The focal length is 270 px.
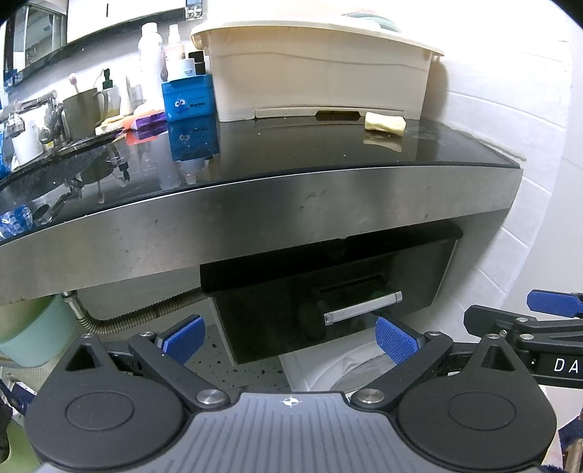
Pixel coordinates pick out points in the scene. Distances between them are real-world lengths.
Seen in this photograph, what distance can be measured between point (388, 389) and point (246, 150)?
0.788 ft

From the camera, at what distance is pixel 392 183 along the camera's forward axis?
0.773ft

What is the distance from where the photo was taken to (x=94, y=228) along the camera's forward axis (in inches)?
6.77

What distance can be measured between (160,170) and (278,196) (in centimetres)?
11.3

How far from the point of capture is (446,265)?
48.6cm

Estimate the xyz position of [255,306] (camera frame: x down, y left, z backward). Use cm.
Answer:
(7.7, 5.2, -38.2)

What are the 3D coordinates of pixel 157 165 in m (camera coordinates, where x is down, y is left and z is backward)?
(-0.084, 0.130, -0.229)

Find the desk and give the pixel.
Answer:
(292, 204)

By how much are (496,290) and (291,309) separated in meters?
0.378

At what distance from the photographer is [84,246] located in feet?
0.579

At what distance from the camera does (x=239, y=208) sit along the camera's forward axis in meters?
0.206

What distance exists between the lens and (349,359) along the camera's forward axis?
1.772 feet

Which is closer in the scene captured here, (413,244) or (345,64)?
(345,64)

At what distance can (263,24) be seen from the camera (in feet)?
0.842

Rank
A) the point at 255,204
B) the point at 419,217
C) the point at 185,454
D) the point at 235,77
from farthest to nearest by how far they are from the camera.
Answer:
the point at 235,77
the point at 419,217
the point at 255,204
the point at 185,454

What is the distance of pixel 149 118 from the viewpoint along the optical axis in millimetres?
396

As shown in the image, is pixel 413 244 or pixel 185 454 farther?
pixel 413 244

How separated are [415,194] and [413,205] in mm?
12
